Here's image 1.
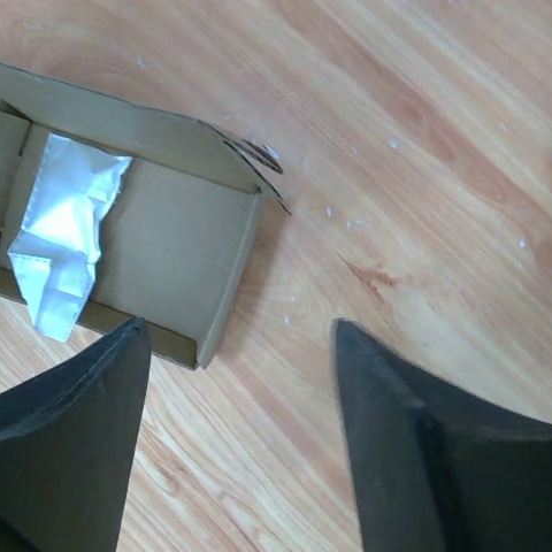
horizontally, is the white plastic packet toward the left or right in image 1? left
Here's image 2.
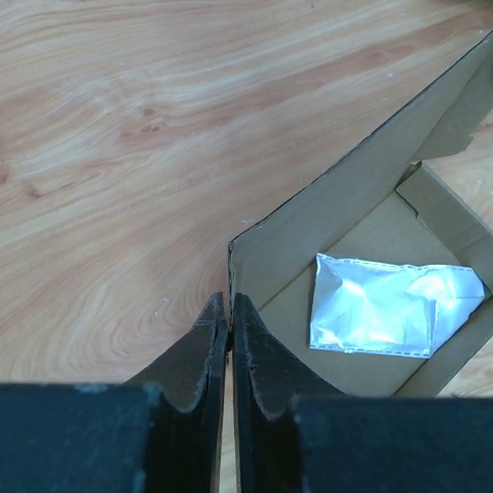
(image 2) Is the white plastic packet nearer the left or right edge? right
